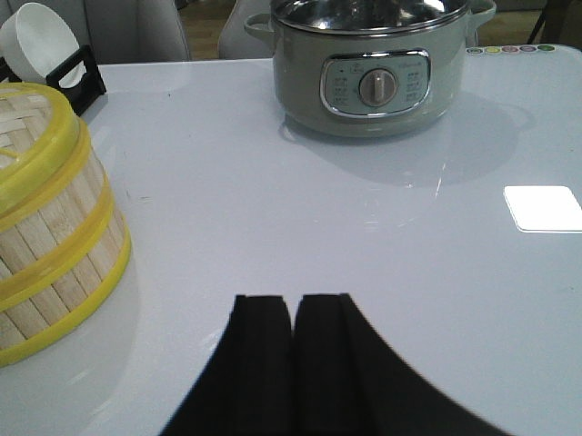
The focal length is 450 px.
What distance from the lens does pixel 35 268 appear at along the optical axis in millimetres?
335

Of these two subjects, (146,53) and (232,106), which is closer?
(232,106)

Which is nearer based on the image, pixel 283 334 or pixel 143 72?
pixel 283 334

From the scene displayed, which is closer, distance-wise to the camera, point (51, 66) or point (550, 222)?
point (550, 222)

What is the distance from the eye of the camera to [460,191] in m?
0.477

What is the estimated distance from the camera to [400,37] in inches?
18.39

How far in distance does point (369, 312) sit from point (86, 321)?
239 mm

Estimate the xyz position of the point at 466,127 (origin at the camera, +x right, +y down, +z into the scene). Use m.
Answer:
(0.227, -0.102, 0.575)

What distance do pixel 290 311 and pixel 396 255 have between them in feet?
0.371

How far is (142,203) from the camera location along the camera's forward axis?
0.505 meters

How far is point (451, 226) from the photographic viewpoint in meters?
0.436

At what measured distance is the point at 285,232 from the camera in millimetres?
448

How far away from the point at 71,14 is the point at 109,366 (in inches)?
32.45

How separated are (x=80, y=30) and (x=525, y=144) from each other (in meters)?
0.862

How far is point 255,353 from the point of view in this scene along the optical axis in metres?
0.089

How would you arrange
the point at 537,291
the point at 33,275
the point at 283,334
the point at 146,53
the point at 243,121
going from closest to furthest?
the point at 283,334
the point at 33,275
the point at 537,291
the point at 243,121
the point at 146,53

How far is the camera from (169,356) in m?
0.352

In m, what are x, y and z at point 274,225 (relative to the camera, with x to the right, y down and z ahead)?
(-0.014, 0.019, 0.458)

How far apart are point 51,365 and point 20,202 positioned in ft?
0.443

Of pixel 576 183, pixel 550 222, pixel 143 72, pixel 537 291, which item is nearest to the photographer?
pixel 537 291

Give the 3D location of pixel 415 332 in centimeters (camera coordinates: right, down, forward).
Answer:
(9.8, 9.7, 34.8)

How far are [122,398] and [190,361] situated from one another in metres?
0.053

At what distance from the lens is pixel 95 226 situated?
1.252 ft
